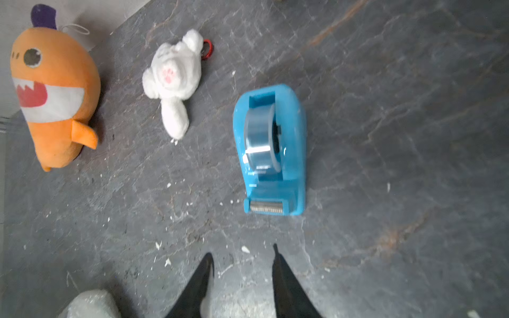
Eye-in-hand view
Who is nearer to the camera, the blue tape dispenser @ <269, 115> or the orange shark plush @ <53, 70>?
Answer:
the blue tape dispenser
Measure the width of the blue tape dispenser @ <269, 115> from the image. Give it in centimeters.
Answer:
5.4 cm
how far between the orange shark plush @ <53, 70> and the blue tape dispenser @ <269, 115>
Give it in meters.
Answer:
0.293 m
